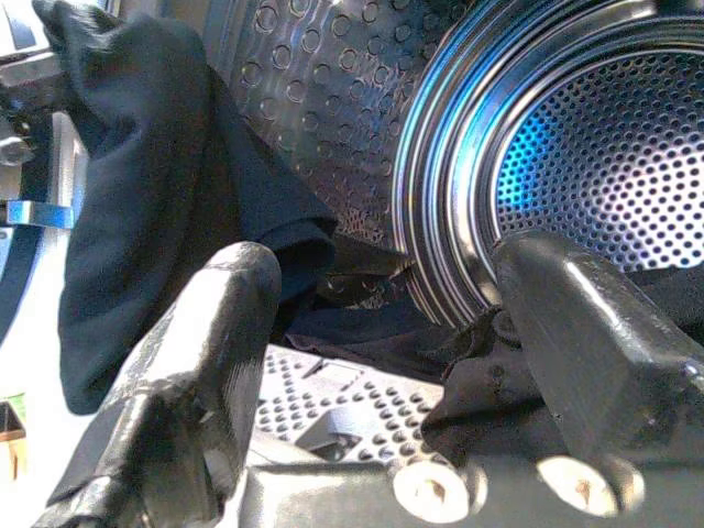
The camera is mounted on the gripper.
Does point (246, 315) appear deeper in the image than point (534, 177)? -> no
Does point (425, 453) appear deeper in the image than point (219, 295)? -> yes
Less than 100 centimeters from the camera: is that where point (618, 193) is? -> yes
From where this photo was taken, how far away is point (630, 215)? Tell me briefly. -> Roughly 57 centimeters from the viewpoint.
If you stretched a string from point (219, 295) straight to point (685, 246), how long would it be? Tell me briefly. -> 64 centimeters
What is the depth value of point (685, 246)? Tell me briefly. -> Approximately 54 centimeters.
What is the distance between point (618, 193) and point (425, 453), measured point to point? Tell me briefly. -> They're about 55 centimeters apart.
